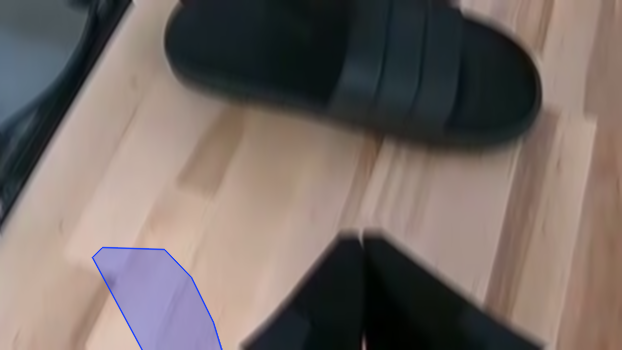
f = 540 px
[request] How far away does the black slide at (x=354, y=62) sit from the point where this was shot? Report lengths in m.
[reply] Somewhere near 0.313 m.
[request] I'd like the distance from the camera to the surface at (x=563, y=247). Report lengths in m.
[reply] Looks like 0.326 m.
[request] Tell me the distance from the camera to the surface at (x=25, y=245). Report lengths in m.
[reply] Roughly 0.358 m.
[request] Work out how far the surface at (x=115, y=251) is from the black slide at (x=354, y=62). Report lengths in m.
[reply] approx 0.195 m
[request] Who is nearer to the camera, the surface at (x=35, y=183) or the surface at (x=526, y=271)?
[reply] The surface at (x=526, y=271) is the nearer one.
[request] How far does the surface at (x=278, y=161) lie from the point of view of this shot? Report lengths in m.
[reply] About 0.365 m from the camera.
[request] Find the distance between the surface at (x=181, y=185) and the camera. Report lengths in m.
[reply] Looks like 0.365 m.
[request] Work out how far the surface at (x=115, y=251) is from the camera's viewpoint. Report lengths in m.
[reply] About 0.351 m from the camera.
